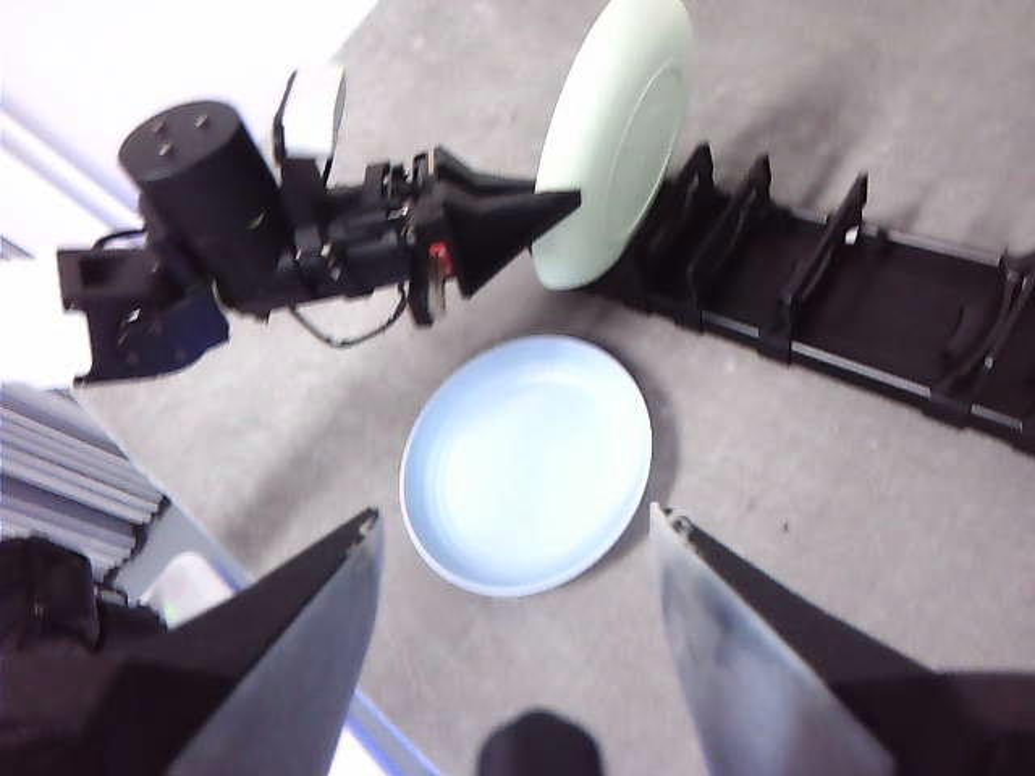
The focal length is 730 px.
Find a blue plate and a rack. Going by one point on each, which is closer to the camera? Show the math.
Blue plate: pixel (526, 461), depth: about 55.3 cm
Rack: pixel (874, 309), depth: about 49.4 cm
Compare the depths: 49.4 < 55.3
Answer: rack
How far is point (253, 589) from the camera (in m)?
0.095
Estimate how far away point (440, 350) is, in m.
0.639
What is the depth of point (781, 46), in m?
0.641
